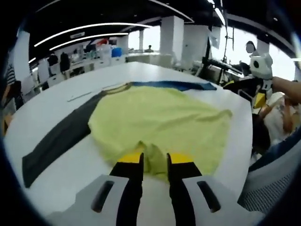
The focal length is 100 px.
Tell me if the blue sleeve at (174, 85) is farther away than the pale yellow long-sleeved garment at (160, 119). Return JSON.
=> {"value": true}
Tell me if the spot at pixel (198, 78) is farther away than the spot at pixel (175, 47). Return JSON.
=> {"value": false}
Tell me if the spot at pixel (204, 185) is farther away than the spot at pixel (156, 142). Return JSON.
=> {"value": false}
Tell me if the spot at pixel (177, 89) is farther away than the spot at pixel (189, 154). Return JSON.
=> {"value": true}
For this image, determine the depth of the spot at pixel (92, 143). Answer in millimeters. A rough figure will do. Return JSON.
=> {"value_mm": 170}
